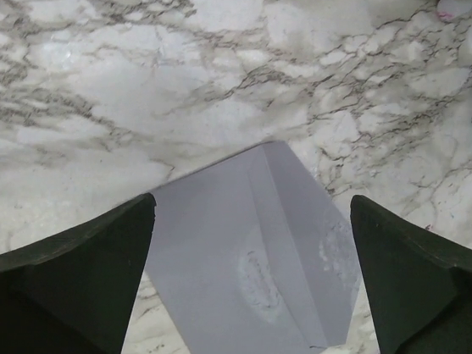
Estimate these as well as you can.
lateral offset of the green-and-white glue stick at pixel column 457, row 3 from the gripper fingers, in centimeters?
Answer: 16.9 cm right
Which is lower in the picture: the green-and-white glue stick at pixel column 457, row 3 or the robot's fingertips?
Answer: the robot's fingertips
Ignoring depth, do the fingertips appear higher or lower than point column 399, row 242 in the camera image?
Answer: higher
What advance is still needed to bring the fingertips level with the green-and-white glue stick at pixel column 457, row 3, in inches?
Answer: 8.0 in
